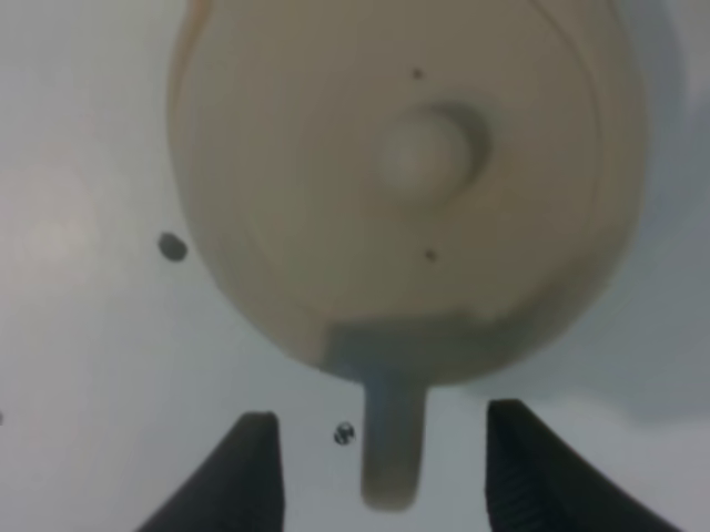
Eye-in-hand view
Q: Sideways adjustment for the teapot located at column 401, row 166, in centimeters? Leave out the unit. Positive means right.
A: +1.1
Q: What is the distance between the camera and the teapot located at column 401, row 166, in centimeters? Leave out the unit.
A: 17.2
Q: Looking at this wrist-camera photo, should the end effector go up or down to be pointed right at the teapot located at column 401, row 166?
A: up
